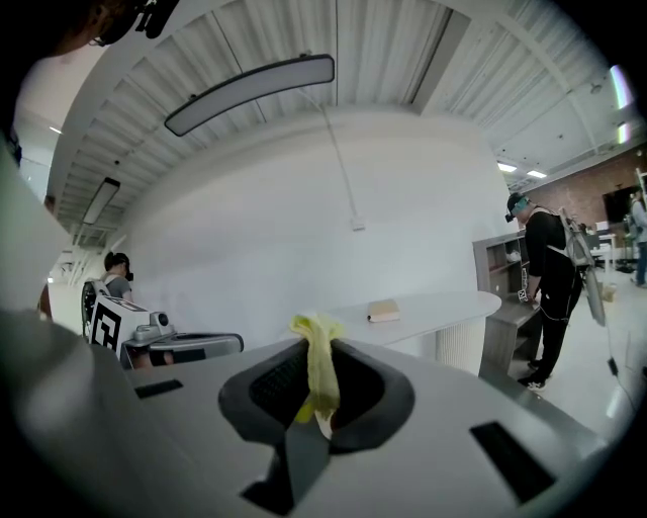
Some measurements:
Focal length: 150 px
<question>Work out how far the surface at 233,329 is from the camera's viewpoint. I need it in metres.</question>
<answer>~1.115 metres</answer>
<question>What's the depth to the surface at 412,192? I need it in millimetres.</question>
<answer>~1034 millimetres</answer>
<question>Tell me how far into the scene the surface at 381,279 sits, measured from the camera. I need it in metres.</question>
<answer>~1.046 metres</answer>
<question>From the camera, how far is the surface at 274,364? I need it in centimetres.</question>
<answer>~6.2 centimetres</answer>
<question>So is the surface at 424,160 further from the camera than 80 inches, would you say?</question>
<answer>no</answer>
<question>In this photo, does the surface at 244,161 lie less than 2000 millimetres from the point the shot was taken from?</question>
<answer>yes</answer>
